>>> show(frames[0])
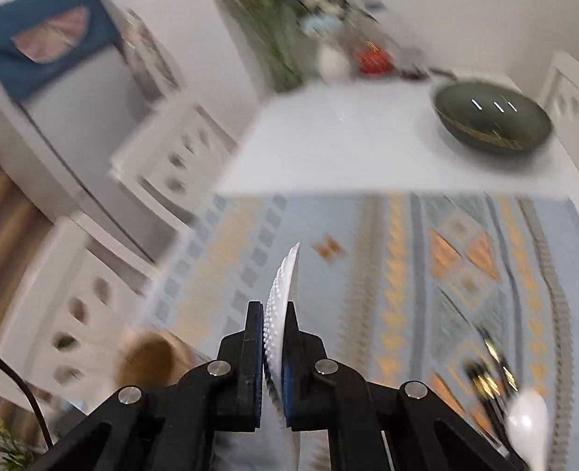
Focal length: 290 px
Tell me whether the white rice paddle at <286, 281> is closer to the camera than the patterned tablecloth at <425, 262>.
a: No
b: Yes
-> b
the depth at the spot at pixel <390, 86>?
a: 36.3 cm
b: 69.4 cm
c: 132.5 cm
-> b
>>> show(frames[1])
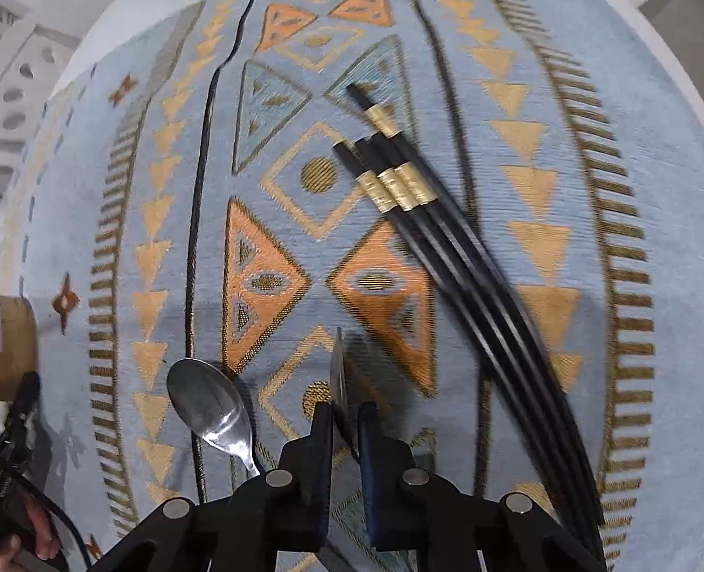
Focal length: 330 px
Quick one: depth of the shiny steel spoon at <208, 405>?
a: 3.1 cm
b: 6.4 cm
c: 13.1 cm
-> c
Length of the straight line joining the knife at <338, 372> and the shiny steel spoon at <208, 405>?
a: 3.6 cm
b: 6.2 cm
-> b
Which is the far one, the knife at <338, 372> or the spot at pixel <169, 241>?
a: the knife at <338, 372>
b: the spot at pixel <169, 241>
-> b
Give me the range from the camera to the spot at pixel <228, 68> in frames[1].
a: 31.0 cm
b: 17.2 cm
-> b
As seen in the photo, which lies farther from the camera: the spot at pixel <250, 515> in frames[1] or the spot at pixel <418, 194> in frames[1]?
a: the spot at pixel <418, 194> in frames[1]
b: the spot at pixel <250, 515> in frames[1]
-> a
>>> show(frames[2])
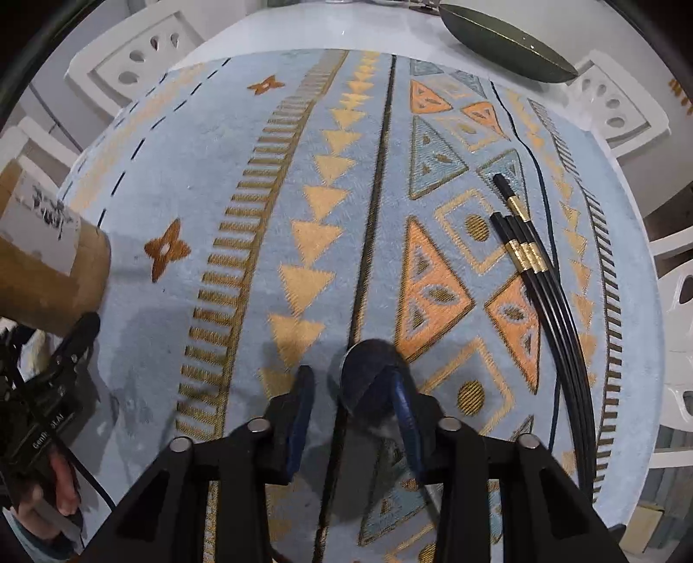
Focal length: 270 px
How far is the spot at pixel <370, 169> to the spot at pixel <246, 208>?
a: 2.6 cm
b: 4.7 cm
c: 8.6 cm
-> c
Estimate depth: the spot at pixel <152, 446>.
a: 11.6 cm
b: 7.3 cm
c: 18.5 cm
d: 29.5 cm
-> a
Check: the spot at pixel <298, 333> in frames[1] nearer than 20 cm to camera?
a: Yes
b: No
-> a
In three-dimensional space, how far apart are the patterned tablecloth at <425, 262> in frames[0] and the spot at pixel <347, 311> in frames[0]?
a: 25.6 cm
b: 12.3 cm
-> b
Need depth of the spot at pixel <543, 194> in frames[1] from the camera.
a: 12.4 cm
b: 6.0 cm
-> a
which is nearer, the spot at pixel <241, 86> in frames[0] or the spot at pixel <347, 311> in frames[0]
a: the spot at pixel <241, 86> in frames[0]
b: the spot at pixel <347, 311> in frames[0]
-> b
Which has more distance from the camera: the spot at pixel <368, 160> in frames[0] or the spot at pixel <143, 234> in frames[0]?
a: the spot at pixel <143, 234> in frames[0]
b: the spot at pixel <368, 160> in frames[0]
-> a
